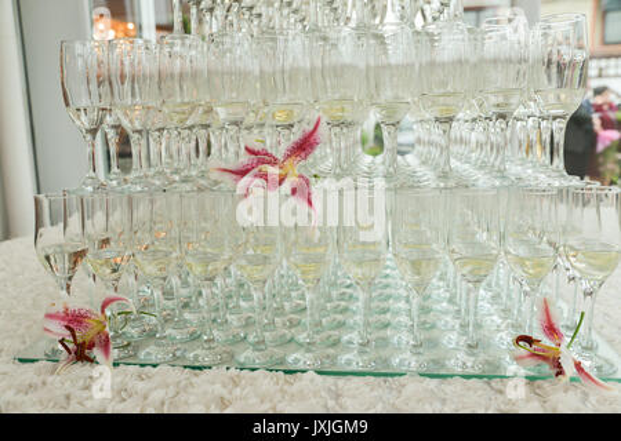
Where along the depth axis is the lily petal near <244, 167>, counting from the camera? 983mm.
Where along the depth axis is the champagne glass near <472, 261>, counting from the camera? 945mm.
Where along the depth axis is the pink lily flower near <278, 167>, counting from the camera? 976mm.
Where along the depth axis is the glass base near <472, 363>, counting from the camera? 947mm.
